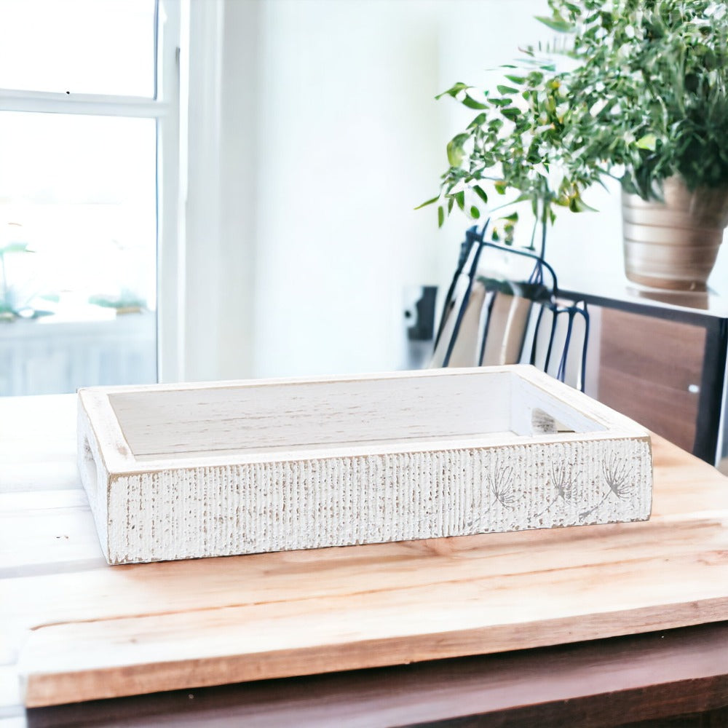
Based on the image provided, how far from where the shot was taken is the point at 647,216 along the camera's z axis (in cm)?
123

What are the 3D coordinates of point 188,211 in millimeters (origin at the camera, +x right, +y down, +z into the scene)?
(-484, -420, 2311)

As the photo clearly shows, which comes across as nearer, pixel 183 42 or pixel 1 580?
pixel 1 580

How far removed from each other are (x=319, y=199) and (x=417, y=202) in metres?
0.28

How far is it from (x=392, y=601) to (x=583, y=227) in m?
1.32

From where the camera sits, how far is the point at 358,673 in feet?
1.58

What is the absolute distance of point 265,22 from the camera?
2230 millimetres

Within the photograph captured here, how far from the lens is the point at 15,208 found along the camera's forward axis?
225 centimetres

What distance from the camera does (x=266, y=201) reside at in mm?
2318

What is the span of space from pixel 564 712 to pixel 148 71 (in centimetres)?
222

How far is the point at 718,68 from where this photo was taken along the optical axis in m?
1.11

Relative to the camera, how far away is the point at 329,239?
2.35m

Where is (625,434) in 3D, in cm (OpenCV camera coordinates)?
(20, 5, 64)

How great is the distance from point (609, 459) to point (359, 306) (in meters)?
1.77

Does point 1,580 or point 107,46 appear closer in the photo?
point 1,580

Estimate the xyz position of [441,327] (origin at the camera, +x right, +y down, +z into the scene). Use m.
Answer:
(0.17, -0.08, 1.88)

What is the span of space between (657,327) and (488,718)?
90cm

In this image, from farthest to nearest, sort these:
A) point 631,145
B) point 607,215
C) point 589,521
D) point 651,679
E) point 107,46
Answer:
point 107,46
point 607,215
point 631,145
point 589,521
point 651,679

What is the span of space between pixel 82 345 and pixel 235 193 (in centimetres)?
62

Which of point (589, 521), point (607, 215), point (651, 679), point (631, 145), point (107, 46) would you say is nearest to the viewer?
point (651, 679)

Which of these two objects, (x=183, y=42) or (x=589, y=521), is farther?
(x=183, y=42)

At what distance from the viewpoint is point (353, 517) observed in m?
0.59

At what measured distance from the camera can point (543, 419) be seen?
0.77 metres
